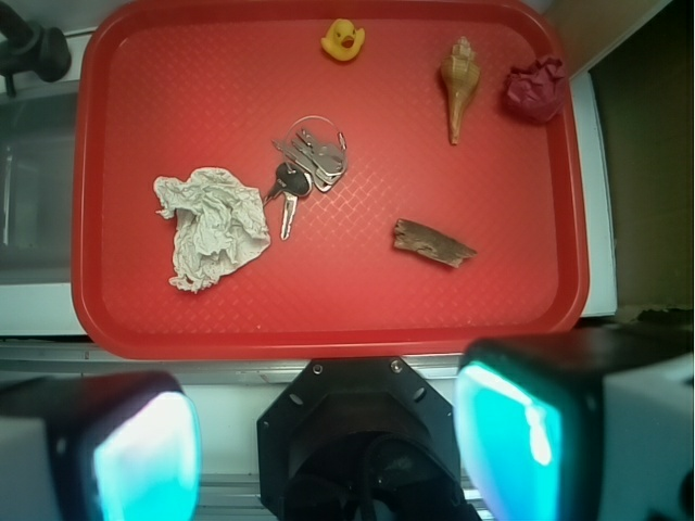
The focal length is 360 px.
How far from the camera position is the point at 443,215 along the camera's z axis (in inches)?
11.13

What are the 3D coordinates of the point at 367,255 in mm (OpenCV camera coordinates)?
(29, -8, 279)

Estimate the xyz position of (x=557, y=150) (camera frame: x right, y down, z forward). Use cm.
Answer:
(18.7, -9.5, 28.2)

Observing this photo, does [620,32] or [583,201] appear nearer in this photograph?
[620,32]

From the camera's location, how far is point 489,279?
28.1 centimetres

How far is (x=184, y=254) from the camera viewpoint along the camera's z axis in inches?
10.56

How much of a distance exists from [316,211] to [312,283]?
0.057 m

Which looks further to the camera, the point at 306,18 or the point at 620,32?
the point at 306,18

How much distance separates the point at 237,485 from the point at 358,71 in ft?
1.139

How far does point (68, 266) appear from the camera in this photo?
0.919 feet

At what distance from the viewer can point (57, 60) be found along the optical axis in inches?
10.85

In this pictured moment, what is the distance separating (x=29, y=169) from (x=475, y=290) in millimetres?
384

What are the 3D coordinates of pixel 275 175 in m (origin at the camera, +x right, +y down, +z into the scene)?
(-0.043, -0.071, 0.282)

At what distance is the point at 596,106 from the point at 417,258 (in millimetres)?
220

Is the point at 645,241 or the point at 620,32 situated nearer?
the point at 620,32

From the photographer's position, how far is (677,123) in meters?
0.225

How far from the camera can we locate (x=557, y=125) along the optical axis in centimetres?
28.1

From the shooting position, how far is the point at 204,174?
0.262 m

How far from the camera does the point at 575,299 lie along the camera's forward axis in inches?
10.63

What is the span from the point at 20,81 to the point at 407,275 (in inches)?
15.00

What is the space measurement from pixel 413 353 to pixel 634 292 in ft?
0.644
